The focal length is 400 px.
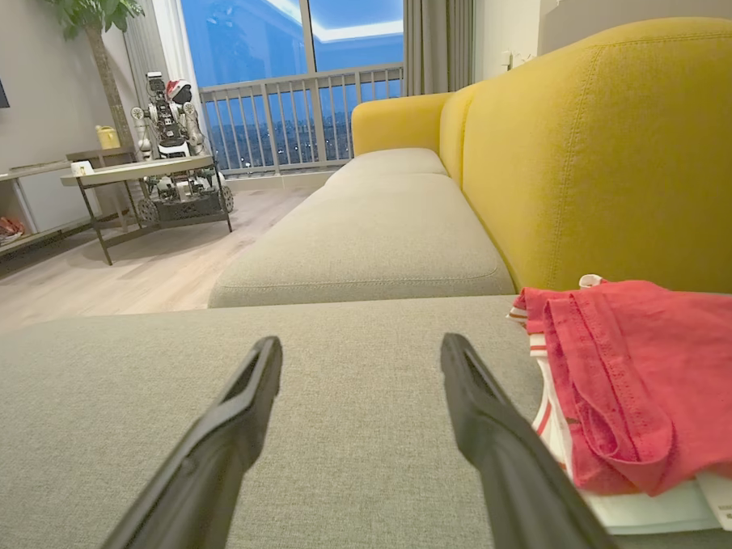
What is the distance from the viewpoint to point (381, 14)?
11.044ft

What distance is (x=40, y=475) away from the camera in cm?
27.6

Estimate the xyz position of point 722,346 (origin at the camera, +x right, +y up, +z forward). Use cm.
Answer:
(20.3, -4.1, 22.8)

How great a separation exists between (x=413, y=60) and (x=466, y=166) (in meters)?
2.40

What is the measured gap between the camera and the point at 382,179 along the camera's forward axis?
1405mm

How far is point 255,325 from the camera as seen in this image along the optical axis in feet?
1.52

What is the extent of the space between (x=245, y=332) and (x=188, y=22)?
4070mm

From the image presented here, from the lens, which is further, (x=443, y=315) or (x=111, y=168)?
(x=111, y=168)

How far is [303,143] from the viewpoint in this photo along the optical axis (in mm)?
3813

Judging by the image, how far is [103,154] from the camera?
8.810 ft

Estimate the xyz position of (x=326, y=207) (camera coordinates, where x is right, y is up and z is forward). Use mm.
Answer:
(-108, 184, 1105)

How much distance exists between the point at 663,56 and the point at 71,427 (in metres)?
0.76

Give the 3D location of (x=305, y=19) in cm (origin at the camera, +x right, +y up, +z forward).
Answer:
(-51.5, 218.2, 340.2)

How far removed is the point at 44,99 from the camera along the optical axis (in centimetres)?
278.3

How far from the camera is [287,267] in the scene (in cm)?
74.2

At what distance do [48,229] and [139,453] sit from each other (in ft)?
8.56

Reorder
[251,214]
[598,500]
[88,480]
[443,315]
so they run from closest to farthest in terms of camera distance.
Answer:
[598,500] < [88,480] < [443,315] < [251,214]

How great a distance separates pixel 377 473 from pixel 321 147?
381.0 cm

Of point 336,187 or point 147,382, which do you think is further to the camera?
point 336,187

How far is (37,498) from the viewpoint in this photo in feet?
0.84

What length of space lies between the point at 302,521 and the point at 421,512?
69 mm

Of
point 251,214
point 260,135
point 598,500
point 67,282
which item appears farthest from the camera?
point 260,135

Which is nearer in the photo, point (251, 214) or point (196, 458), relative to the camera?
point (196, 458)
